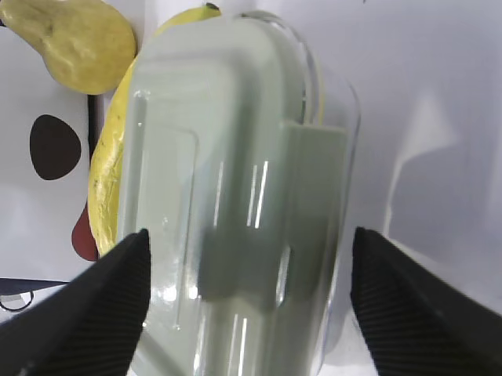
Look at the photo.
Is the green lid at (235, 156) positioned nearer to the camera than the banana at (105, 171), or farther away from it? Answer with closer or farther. closer
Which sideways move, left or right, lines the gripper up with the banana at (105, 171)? left
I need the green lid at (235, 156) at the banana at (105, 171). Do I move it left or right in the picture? left
